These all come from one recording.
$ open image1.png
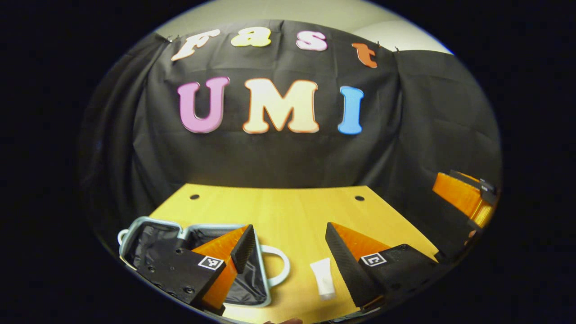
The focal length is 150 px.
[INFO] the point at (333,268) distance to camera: 27.1 cm
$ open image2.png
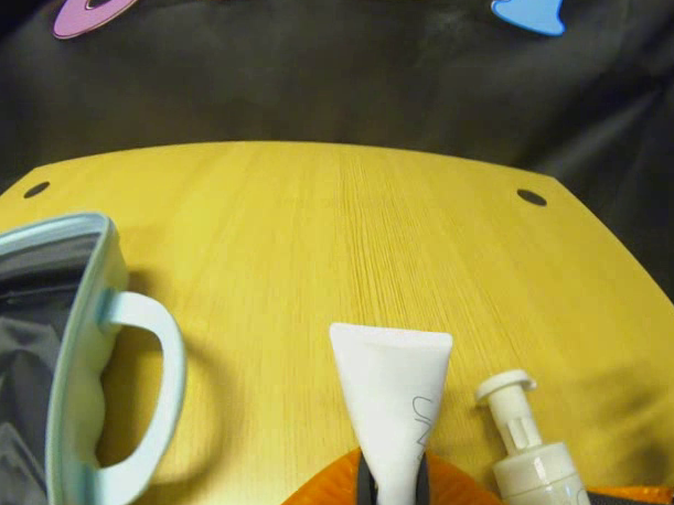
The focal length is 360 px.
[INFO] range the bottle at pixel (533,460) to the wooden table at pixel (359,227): 28.6 cm
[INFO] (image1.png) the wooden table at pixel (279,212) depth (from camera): 53.4 cm
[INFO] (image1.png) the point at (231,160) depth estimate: 66.0 cm
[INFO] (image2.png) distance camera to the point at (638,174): 59.8 cm
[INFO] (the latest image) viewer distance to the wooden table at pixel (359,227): 36.0 cm
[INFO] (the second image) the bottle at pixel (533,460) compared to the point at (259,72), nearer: The bottle at pixel (533,460)
